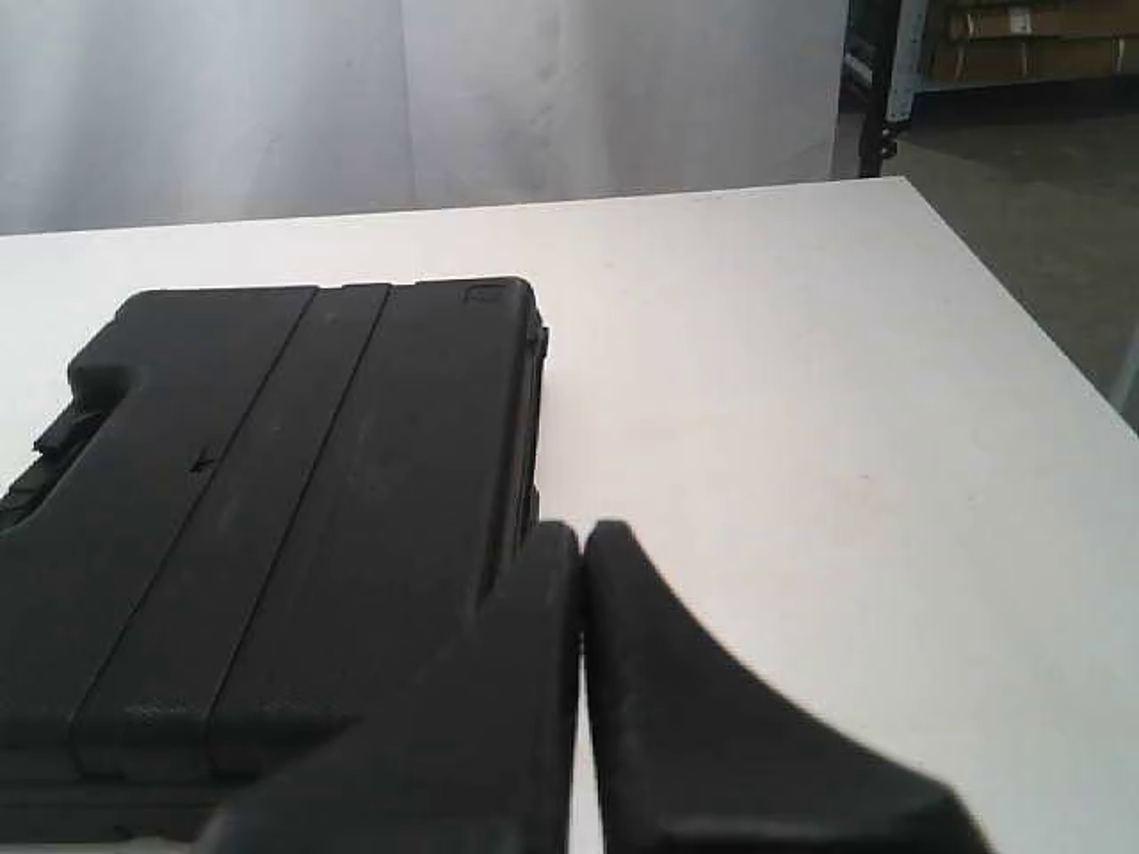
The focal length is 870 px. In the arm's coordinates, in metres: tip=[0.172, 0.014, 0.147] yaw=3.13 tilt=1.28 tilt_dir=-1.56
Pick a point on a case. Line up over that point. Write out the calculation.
Case: pixel (267, 516)
Spot straight below the gripper: below the image
Error right in the image ~ -0.110 m
Error up in the image ~ 0.146 m
Image right, in the arm's axes = (cos(yaw), sin(yaw)) = (cos(3.13), sin(3.13)) = (-1.000, 0.012)
Image up, in the arm's axes = (-sin(yaw), cos(yaw)) = (-0.012, -1.000)
Move = error right * image right + error up * image up = -0.110 * (-1.000, 0.012) + 0.146 * (-0.012, -1.000) = (0.108, -0.147) m
New position = tip + move = (0.172, 0.014) + (0.108, -0.147) = (0.280, -0.133) m
Distance to move = sqrt(0.108**2 + (-0.147)**2) = 0.182 m
Already lined up (within 0.02 m)? 0.182 >= 0.02, so no
